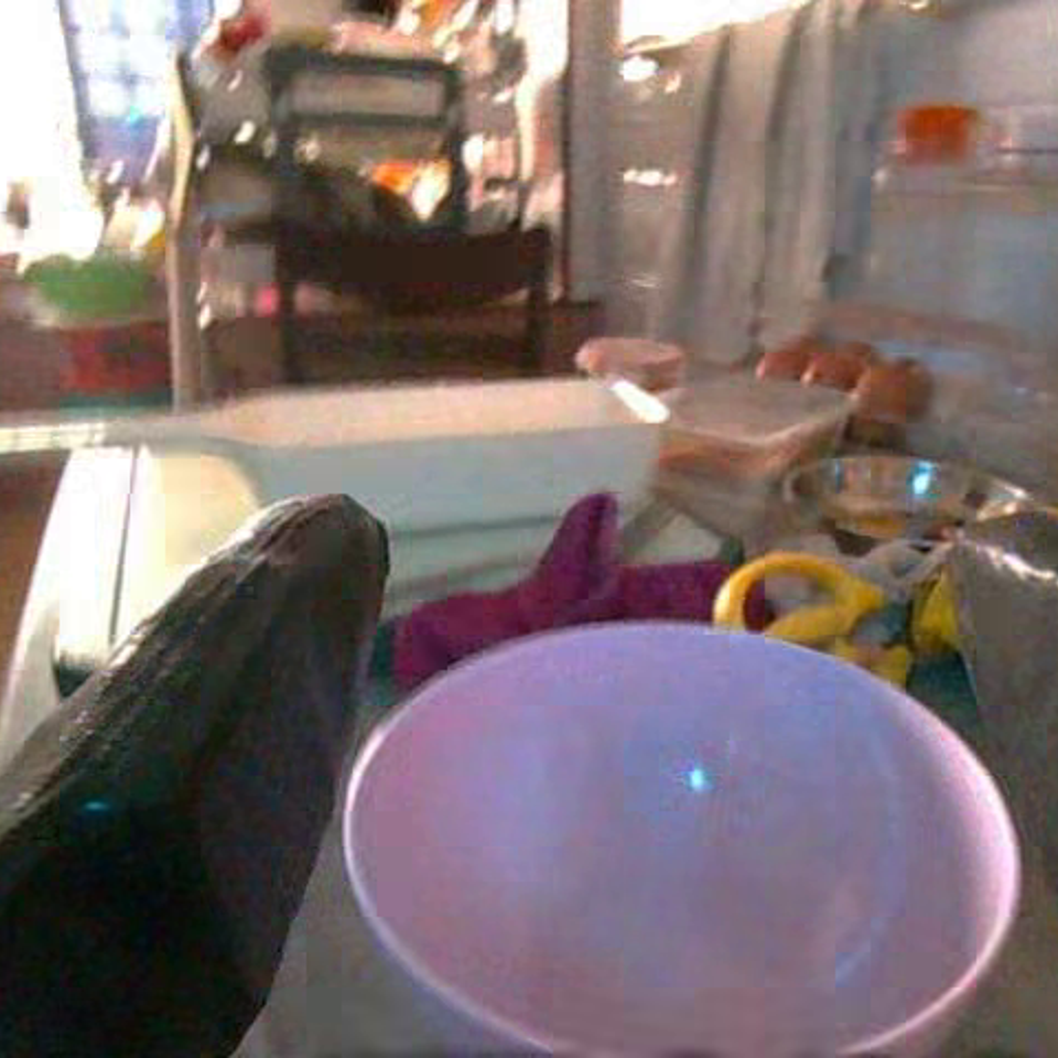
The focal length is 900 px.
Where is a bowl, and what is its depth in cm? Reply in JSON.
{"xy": [635, 838], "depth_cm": 22.2}
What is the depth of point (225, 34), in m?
1.226
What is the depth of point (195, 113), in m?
1.183
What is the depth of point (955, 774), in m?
0.197
